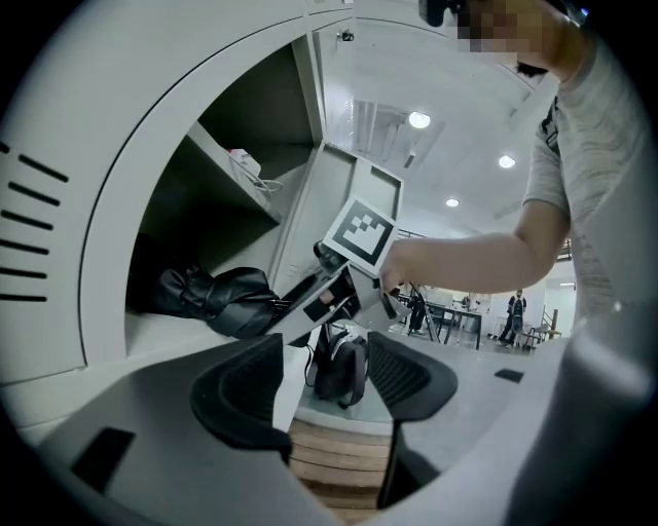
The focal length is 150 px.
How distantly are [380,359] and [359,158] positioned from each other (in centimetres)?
43.6

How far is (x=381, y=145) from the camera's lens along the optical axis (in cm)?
368.0

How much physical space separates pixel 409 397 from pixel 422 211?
698.0 cm

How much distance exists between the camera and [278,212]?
337 millimetres

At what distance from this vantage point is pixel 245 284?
16.4 cm

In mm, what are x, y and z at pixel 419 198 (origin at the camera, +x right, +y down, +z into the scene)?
(3507, -2451, 5255)

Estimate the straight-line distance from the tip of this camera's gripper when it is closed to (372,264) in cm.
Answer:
7.2

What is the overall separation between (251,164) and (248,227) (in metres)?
0.197

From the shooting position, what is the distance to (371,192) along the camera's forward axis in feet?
1.259

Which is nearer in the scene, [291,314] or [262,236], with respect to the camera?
[291,314]

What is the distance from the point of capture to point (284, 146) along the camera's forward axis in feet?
1.290

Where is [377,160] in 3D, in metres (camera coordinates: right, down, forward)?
(1.561, -3.249, 4.334)

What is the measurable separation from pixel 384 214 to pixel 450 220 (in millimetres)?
7443

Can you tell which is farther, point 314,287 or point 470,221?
point 470,221

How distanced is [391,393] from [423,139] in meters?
4.945

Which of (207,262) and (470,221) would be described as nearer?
(207,262)

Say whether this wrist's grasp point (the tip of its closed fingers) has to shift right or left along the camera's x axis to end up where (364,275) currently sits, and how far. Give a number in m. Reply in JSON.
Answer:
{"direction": "right", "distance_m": 0.027}

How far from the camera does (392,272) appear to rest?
0.624ft

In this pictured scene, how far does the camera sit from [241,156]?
18.1 centimetres

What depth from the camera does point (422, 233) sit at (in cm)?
552.5

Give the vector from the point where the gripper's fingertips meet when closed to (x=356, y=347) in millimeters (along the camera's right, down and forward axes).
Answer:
(150, 444, 717)

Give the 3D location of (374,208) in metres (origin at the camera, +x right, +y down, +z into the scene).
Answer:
(0.048, -0.057, 0.153)

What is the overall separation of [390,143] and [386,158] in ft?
2.086

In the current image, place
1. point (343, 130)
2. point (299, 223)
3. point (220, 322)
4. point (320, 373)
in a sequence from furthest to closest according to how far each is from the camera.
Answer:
point (320, 373)
point (343, 130)
point (299, 223)
point (220, 322)

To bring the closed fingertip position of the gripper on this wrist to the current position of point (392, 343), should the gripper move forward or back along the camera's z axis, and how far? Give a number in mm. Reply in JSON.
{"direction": "back", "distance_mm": 37}

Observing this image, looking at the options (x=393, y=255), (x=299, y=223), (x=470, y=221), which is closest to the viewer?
(x=393, y=255)

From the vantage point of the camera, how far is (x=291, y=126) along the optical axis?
0.315 meters
